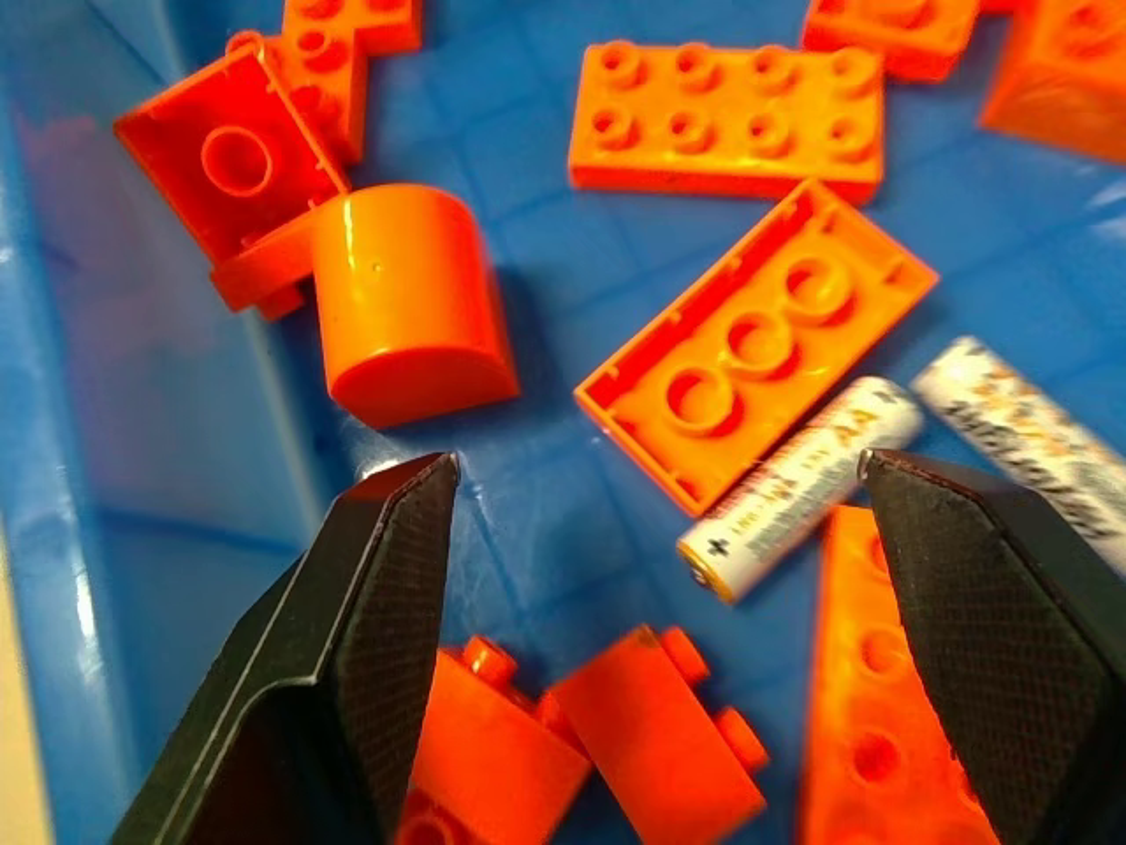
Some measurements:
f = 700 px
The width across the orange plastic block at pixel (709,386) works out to 3.0 centimetres.
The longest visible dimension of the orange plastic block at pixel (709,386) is 6.3 centimetres.
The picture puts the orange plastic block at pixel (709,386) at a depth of 12.8 centimetres.
